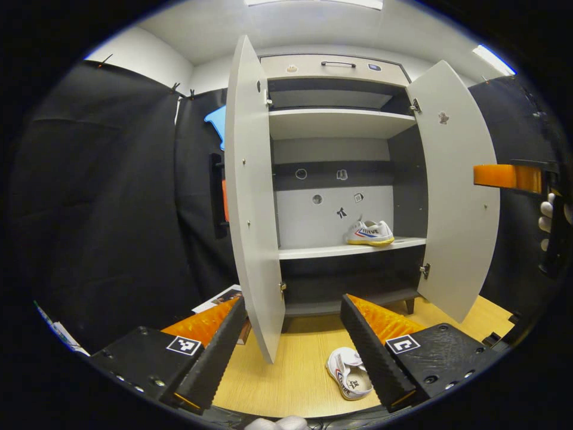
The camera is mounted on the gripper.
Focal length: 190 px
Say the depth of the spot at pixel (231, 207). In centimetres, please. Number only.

22.0

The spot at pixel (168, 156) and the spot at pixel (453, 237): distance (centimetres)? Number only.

114.3

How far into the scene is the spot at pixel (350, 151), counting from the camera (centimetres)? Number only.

64.0

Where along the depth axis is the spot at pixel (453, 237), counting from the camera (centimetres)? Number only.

32.6

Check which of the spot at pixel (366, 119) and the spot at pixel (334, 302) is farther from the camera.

spot at pixel (334, 302)

